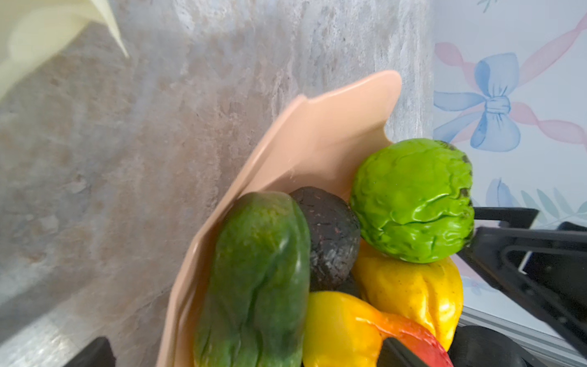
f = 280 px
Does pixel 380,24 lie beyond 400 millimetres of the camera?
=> no
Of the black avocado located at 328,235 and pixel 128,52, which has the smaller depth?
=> pixel 128,52
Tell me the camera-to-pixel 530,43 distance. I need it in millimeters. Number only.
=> 445
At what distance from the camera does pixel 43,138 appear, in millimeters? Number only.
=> 80
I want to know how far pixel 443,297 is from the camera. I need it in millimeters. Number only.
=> 157
